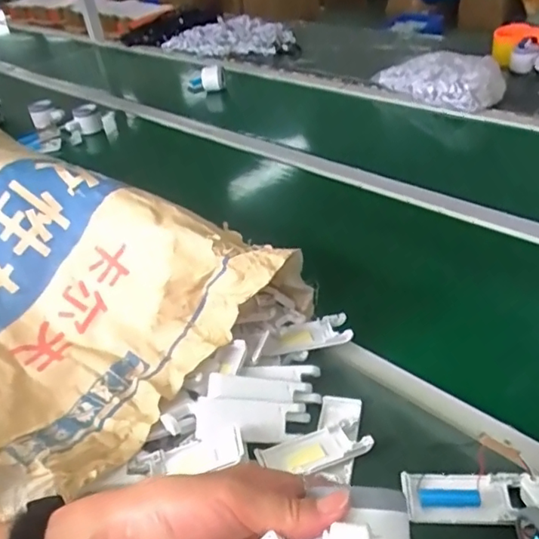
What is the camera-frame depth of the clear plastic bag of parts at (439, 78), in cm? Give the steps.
Edges: (373, 76), (505, 89)
Real size across the line of sight ≈ 28.8 cm
Size in pixels = sqrt((505 - 373)^2 + (89 - 76)^2) = 133 px
Focal length ≈ 540 px
Depth = focal length * real size / size in pixels = 540 * 28.8 / 133 = 116.9 cm
